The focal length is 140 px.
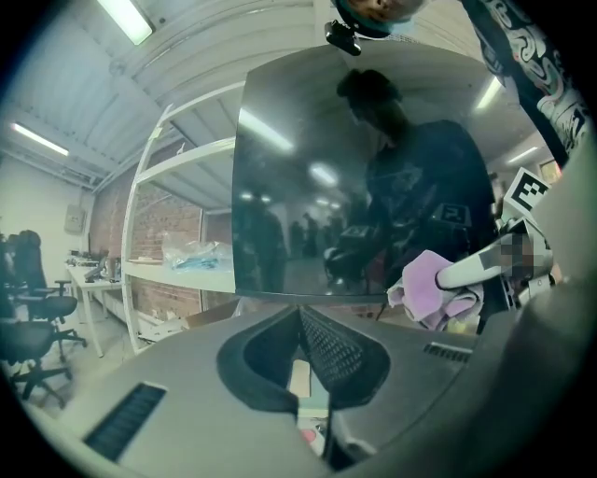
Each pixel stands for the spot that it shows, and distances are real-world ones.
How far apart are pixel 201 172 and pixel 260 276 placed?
0.60m

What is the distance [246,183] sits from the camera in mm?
282

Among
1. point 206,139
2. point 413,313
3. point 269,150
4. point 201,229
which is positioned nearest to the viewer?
point 413,313

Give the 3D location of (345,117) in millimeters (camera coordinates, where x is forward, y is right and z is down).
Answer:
(232, 98, -248)

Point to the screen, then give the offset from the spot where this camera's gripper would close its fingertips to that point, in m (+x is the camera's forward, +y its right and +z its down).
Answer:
(307, 186), offset (0.139, 0.008, -0.146)

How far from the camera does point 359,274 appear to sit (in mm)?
221

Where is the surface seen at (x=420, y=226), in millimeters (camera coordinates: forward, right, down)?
(193, 204, -17)

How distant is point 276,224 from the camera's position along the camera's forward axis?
0.26 metres

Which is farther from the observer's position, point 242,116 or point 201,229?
point 201,229

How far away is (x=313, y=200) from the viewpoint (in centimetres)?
24.5

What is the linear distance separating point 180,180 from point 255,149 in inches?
23.32

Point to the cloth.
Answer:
(428, 286)

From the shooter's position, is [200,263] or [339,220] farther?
[200,263]

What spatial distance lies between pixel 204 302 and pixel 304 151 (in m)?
1.26

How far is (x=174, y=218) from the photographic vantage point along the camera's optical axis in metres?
1.16

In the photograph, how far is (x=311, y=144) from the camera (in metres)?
0.25

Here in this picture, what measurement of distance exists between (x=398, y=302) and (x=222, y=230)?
3.922 ft

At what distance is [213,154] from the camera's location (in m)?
0.42

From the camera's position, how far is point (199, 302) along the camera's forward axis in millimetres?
1023
